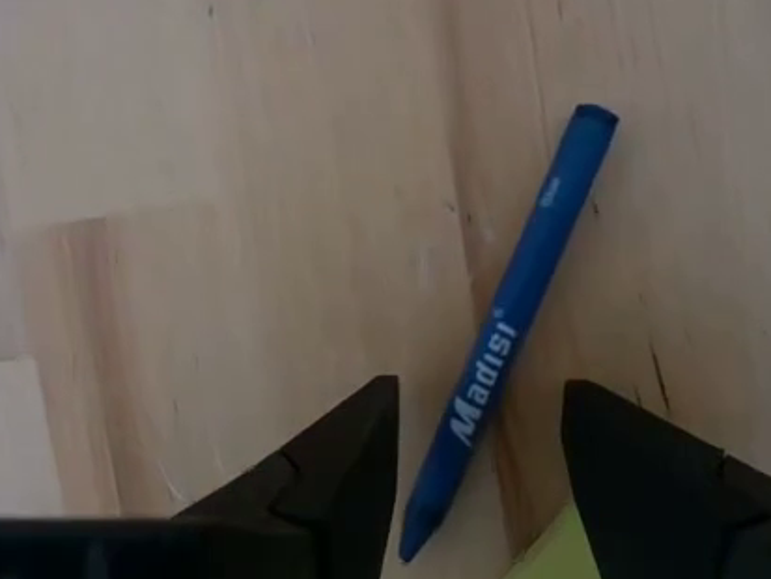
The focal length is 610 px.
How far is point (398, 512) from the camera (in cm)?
11.7
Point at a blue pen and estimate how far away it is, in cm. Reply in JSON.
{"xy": [587, 141], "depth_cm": 10.0}
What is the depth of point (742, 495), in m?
0.064
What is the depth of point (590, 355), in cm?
11.0
